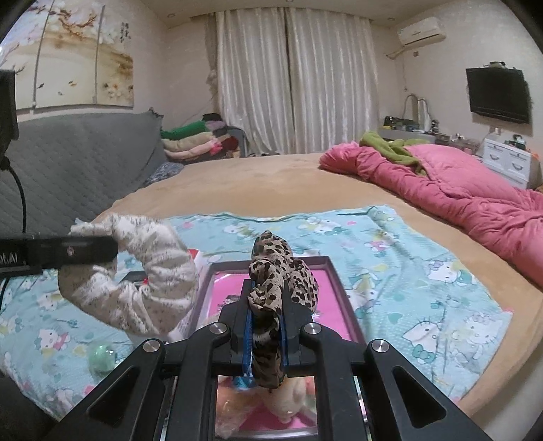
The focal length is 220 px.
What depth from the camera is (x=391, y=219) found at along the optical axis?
0.541 metres

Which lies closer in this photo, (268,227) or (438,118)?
(268,227)

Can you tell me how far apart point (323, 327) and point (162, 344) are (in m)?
0.063

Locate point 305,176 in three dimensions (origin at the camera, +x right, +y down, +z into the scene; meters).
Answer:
(0.176, -0.225, 1.097)

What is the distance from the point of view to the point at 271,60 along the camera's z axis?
232.0cm

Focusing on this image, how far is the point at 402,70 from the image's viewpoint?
229.0 cm

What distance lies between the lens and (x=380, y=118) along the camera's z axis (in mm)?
2731

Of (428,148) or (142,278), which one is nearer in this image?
(142,278)

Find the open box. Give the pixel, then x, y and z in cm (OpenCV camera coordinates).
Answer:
(328, 299), at (9.3, 12.9, 33.2)

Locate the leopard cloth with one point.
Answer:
[289,270]

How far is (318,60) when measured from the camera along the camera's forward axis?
2.327 m

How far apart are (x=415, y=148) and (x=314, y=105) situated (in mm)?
2025

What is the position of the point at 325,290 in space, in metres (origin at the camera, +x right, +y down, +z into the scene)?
(0.093, 0.120, 0.353)

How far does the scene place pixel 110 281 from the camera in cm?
11.0

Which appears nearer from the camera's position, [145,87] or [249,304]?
[249,304]

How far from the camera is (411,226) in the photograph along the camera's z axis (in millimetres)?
544

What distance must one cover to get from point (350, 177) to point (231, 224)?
70.2cm

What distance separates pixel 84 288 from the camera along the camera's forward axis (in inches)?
3.75

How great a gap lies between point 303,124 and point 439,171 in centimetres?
227.3
